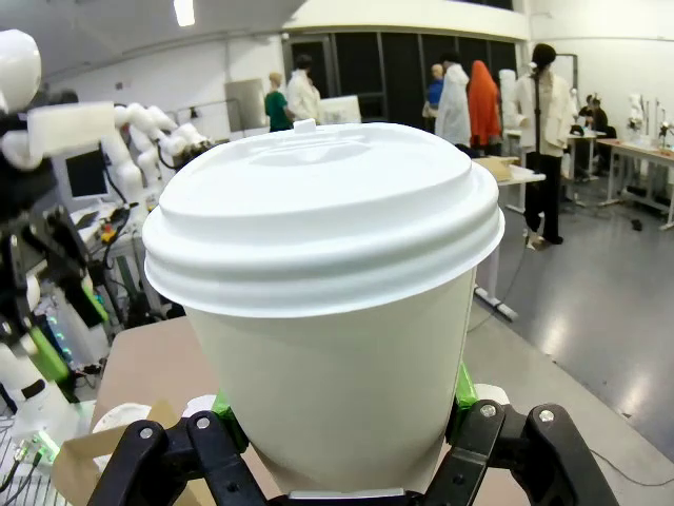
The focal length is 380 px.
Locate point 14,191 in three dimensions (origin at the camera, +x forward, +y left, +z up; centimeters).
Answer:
(17.9, 20.5, 4.6)

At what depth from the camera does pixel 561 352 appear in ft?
5.850

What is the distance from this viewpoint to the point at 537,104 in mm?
2489

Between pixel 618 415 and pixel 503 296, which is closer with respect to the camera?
pixel 618 415

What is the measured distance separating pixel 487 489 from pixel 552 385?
1494 millimetres

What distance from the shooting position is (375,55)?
590.4cm

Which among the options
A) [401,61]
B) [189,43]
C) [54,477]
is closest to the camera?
[54,477]

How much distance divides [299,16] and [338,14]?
2.090ft

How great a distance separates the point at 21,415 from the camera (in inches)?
21.60

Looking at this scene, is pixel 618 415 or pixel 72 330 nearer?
pixel 618 415

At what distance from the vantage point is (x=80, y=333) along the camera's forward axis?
197.3 cm

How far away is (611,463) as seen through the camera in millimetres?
1094

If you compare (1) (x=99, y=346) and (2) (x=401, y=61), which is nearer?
(1) (x=99, y=346)

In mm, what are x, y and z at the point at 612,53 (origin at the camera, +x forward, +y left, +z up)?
(4421, -4526, 3450)

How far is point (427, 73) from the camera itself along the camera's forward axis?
20.143ft

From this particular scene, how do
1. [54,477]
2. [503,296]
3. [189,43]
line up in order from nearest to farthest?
1. [54,477]
2. [503,296]
3. [189,43]

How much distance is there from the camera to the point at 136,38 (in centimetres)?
444.6

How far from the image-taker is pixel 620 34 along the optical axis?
4109 mm

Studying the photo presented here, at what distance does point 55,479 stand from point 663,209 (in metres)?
5.012

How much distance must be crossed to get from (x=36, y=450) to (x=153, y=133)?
1.954 meters

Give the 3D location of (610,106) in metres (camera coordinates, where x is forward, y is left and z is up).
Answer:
(4.818, -4.525, 2.588)

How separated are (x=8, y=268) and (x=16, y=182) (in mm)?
55

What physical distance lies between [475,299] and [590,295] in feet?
2.744
